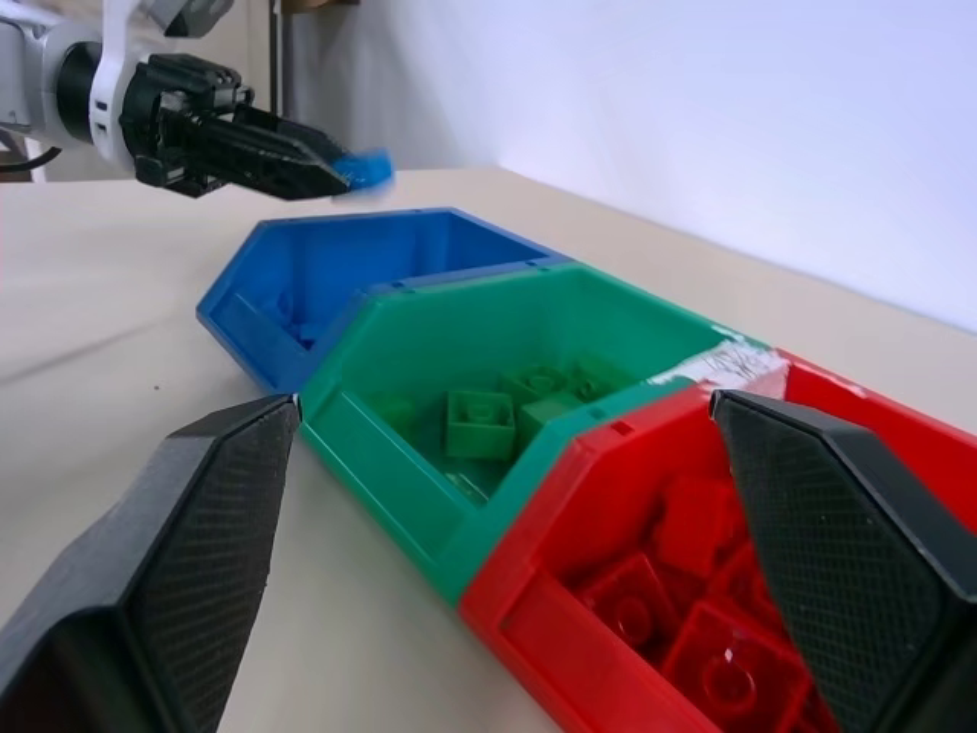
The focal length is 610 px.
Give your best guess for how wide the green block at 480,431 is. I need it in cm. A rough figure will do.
3
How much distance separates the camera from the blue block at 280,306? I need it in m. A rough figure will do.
0.35
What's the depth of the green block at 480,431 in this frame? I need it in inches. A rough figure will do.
11
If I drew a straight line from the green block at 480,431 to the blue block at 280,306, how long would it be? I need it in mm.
152
